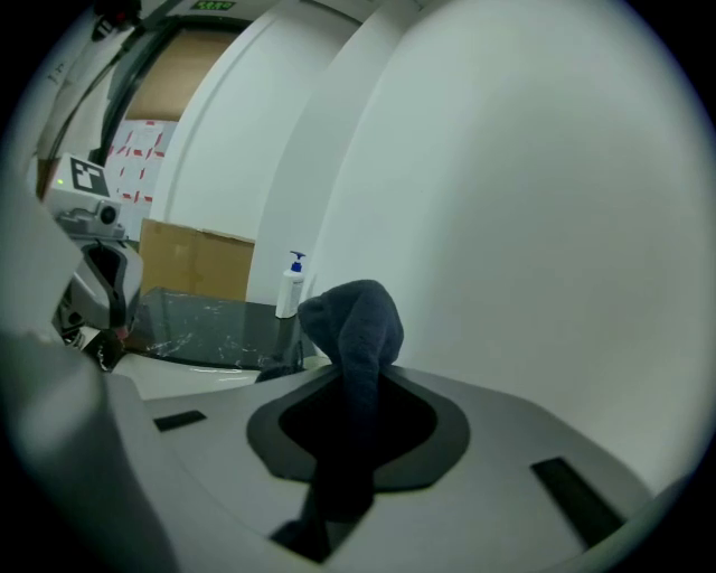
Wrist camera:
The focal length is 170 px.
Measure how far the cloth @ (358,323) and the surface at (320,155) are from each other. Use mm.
622 mm
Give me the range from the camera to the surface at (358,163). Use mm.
412 mm
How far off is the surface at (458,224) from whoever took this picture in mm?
158 mm
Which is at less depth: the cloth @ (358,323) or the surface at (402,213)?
the cloth @ (358,323)
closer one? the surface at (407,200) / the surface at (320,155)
the surface at (407,200)
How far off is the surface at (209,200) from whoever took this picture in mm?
621 mm
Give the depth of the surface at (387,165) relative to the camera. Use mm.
294 mm
